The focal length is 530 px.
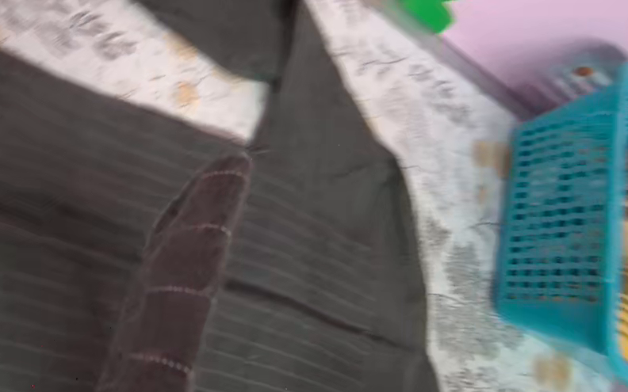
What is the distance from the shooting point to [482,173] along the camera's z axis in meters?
0.62

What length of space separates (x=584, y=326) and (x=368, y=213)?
193 mm

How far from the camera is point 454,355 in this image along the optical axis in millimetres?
567

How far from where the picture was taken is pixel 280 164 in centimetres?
40.9

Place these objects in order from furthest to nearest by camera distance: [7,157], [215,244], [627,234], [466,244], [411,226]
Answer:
[466,244], [627,234], [411,226], [7,157], [215,244]

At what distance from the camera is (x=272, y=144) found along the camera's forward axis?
406 millimetres

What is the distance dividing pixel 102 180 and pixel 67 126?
38 mm

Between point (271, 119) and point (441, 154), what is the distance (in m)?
0.22

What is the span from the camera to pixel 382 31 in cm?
52.0

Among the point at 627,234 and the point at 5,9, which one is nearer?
the point at 5,9

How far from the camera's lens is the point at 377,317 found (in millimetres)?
470

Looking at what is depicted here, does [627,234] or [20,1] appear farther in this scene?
[627,234]

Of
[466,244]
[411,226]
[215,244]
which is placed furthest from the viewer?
[466,244]

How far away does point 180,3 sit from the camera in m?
0.35

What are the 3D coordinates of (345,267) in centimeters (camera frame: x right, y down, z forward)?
(1.8, 5.2, 45.3)

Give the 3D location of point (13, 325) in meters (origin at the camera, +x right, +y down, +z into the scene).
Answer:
(-0.161, 0.069, 0.262)

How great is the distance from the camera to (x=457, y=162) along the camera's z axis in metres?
0.59

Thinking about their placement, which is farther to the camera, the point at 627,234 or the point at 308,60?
the point at 627,234

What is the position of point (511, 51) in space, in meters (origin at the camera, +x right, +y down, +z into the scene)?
(0.186, -0.140, 0.641)

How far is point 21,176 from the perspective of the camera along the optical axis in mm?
263

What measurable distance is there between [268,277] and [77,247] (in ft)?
0.49

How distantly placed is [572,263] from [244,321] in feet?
1.03

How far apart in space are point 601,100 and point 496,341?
0.23 meters
